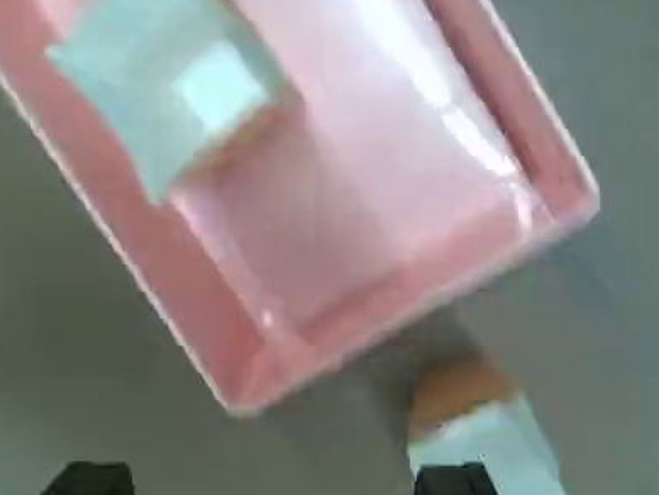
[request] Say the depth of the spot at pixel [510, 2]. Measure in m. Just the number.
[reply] 0.423
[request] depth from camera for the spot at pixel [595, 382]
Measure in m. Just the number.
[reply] 0.460
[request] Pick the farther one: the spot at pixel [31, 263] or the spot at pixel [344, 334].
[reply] spot at pixel [31, 263]
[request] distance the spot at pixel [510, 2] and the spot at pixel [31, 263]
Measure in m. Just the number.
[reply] 0.382
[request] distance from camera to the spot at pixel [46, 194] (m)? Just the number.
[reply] 0.474
